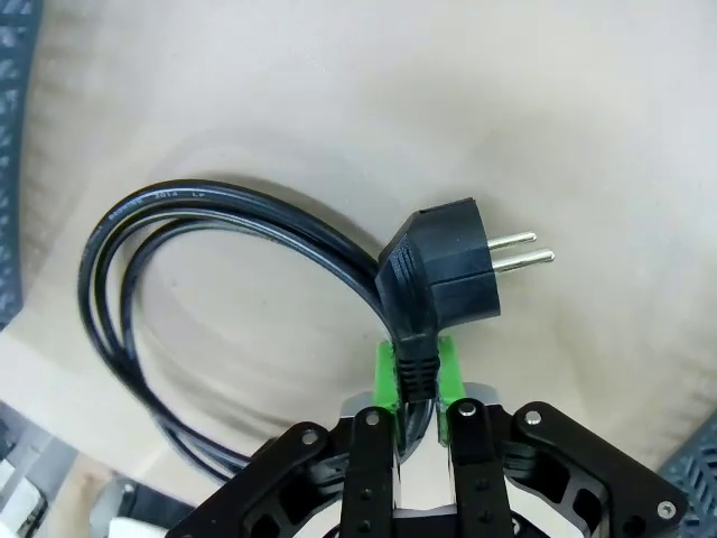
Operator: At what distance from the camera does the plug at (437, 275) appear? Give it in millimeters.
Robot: 121mm or so.
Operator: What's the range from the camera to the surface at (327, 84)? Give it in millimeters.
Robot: Approximately 128mm.
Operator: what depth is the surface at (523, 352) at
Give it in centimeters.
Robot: About 17.4cm.
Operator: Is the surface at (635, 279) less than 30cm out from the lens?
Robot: Yes
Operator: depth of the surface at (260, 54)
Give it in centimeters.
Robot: Approximately 12.4cm.
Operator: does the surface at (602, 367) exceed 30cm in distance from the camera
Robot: No
